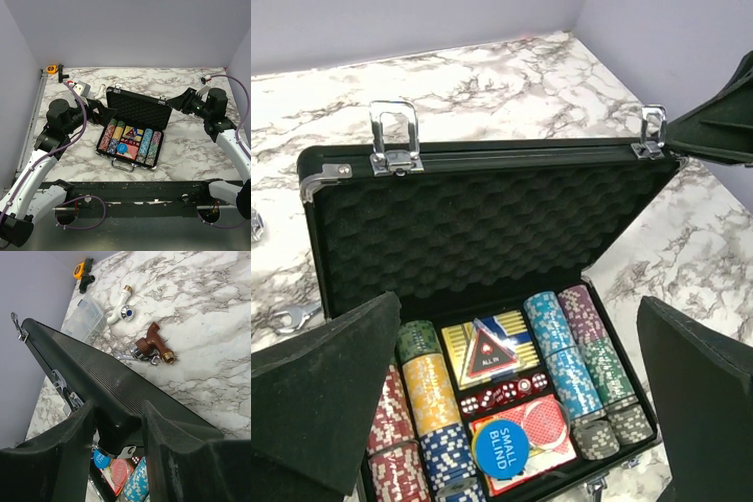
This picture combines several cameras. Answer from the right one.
Input: What is the Euclidean distance from the gripper fingertips to the blue disc seen at (x=501, y=448)? Roughly is fine. Tell me briefly.
Output: Roughly 272 millimetres.
